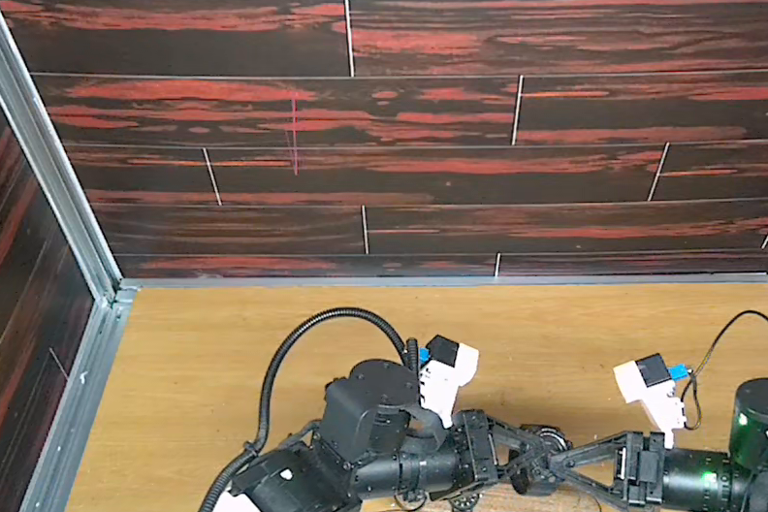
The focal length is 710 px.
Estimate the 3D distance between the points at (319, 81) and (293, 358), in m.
0.443
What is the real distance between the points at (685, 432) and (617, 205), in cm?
55.3
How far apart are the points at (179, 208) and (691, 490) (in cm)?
86.6
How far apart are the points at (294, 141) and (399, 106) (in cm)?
16.2
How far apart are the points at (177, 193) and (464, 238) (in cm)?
45.8
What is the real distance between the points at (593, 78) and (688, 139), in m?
0.186
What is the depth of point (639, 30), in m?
0.902
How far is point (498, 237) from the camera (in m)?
1.173
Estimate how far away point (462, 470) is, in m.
0.616
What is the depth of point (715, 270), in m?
1.255
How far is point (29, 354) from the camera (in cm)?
103.0
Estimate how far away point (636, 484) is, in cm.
62.5
